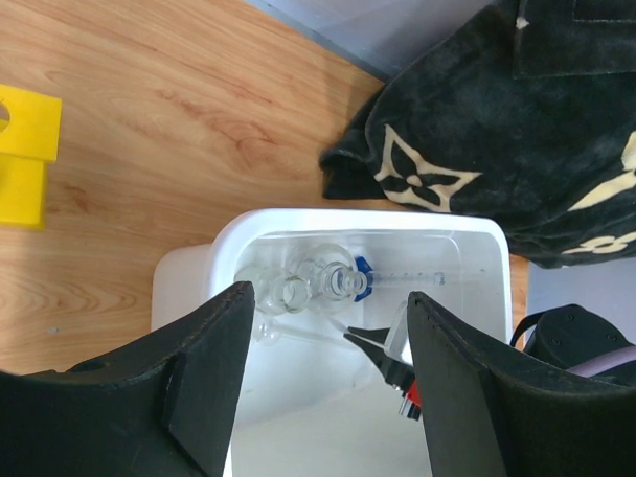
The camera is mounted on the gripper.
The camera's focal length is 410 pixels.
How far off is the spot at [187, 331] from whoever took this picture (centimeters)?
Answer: Depth: 9.8 centimeters.
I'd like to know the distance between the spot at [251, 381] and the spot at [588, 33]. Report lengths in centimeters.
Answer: I'd say 43.9 centimeters.
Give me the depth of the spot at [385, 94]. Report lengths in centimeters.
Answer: That's 45.3 centimeters.
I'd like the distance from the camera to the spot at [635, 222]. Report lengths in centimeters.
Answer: Depth: 53.5 centimeters.
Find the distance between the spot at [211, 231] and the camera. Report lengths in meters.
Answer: Around 0.408 meters.
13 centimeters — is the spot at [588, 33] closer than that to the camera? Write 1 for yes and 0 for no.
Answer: 0
